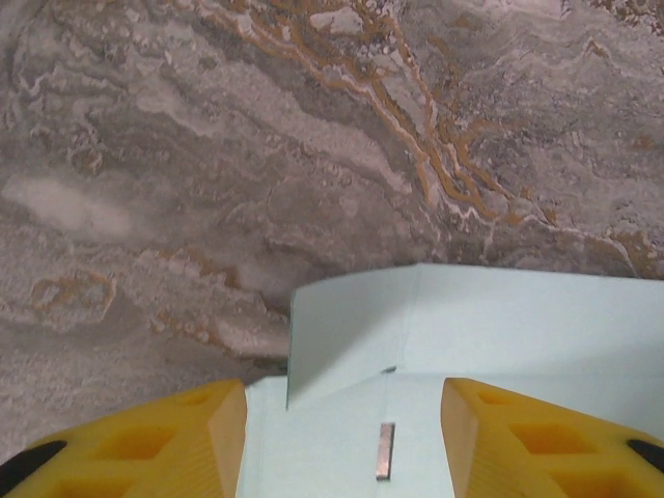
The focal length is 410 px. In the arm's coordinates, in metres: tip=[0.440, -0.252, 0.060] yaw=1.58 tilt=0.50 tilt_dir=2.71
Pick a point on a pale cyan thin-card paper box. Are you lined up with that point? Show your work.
Pale cyan thin-card paper box: at (573, 341)
Spot straight below the gripper: (320, 366)
Gap right in the picture ≈ 0.095 m
Gap up in the picture ≈ 0.001 m
Picture right, in the arm's axes = (cos(yaw), sin(yaw)) = (cos(1.58), sin(1.58)) = (-0.009, 1.000)
Picture up, in the arm's axes = (-sin(yaw), cos(yaw)) = (-1.000, -0.009)
Move = gap right × picture right + gap up × picture up = 0.095 × (-0.009, 1.000) + 0.001 × (-1.000, -0.009) = (-0.002, 0.095) m
Goal = tip + move = (0.440, -0.252) + (-0.002, 0.095) = (0.438, -0.157) m
Distance to move = √((-0.002)² + 0.095²) = 0.095 m
Lined up (within 0.02 m)? 0.095 ≥ 0.02, so no
